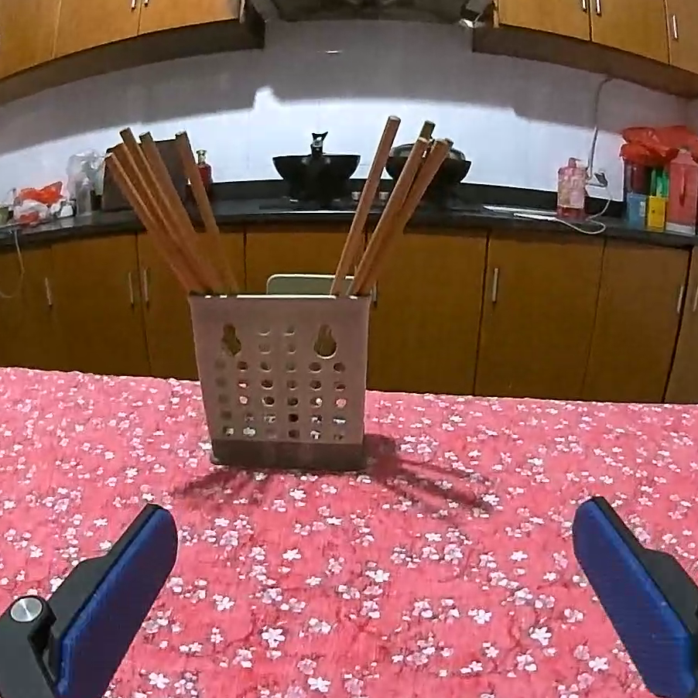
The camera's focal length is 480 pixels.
Prompt: Which 3D move takes the perforated holder located at <280, 363> to the wooden chopstick located at <353, 248>, stated as camera left/right, up/down and forward/back distances?
A. left by 5 centimetres, down by 7 centimetres and back by 4 centimetres
B. left by 5 centimetres, up by 7 centimetres and back by 4 centimetres
C. right by 5 centimetres, up by 7 centimetres and back by 4 centimetres
D. right by 5 centimetres, down by 7 centimetres and back by 4 centimetres
Response: C.

Prompt: Does the perforated holder located at <280, 363> exceed the width that fits between gripper fingers opened to 6 centimetres?
A. Yes
B. No
Response: A.

